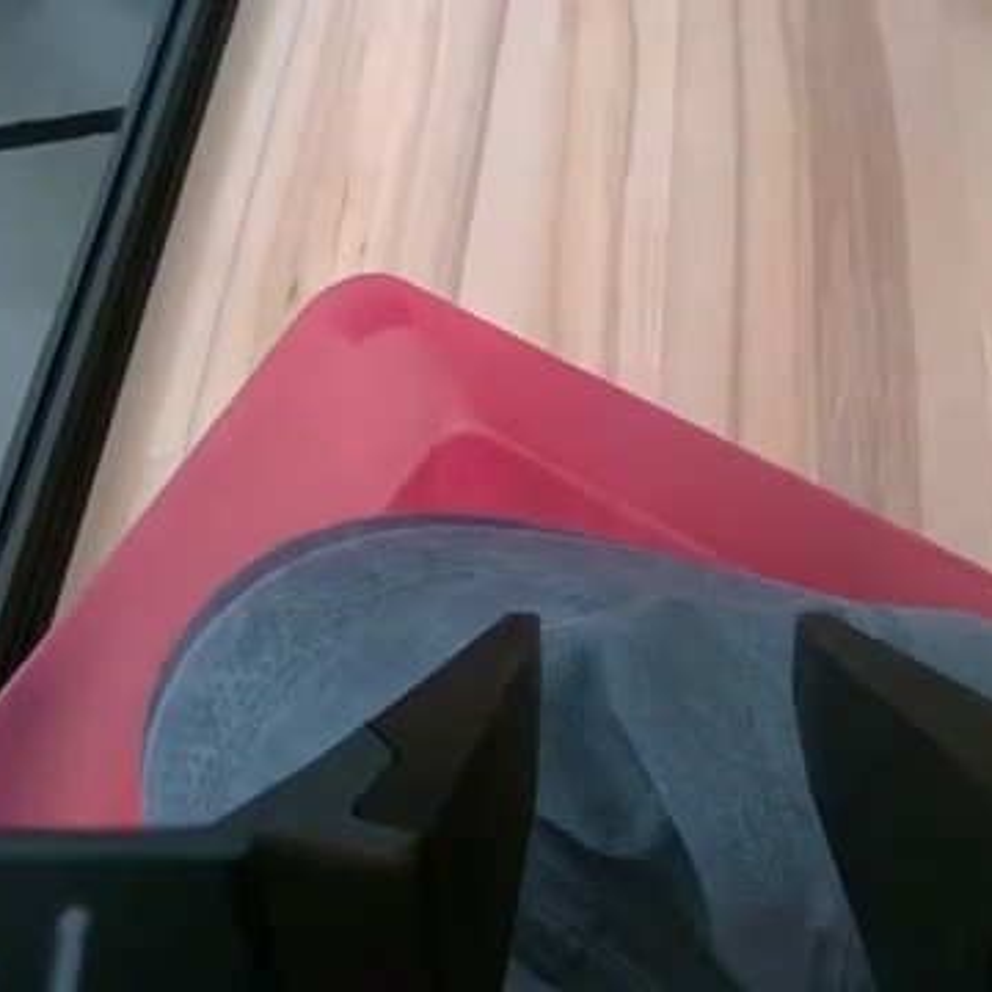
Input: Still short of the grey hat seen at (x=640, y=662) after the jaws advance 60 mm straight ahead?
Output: No
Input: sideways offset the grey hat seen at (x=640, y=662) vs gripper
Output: 3 mm left
